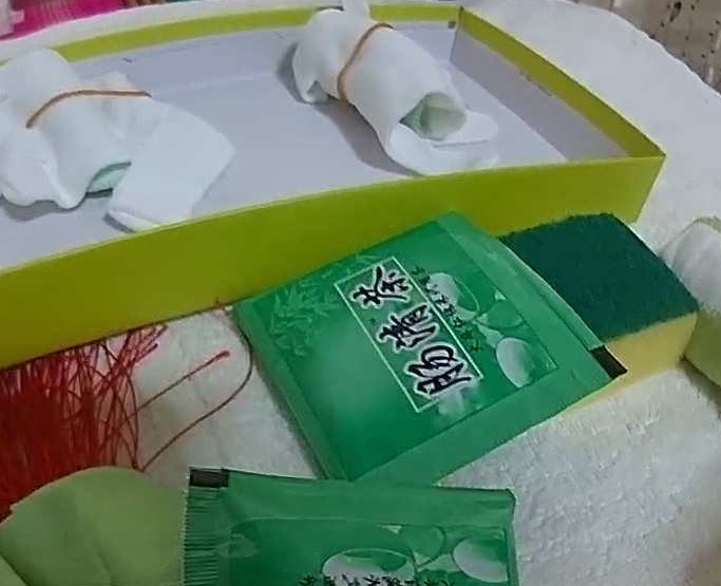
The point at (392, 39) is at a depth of 24.2 cm.
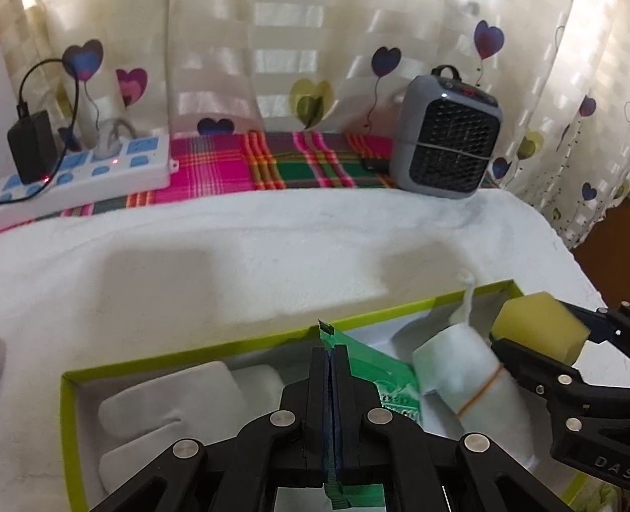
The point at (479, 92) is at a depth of 25.8 cm.
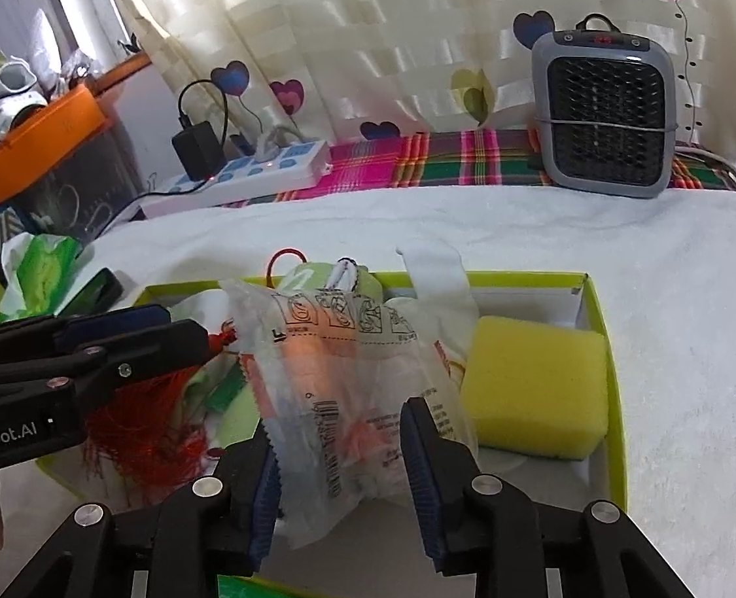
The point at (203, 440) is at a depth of 16.7 cm.
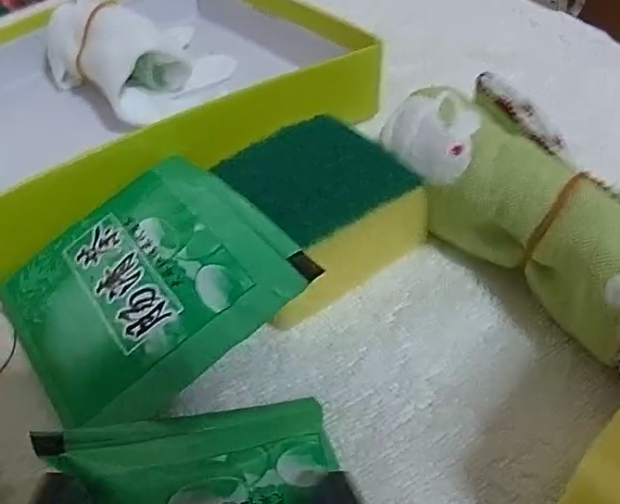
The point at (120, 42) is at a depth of 20.9 cm.
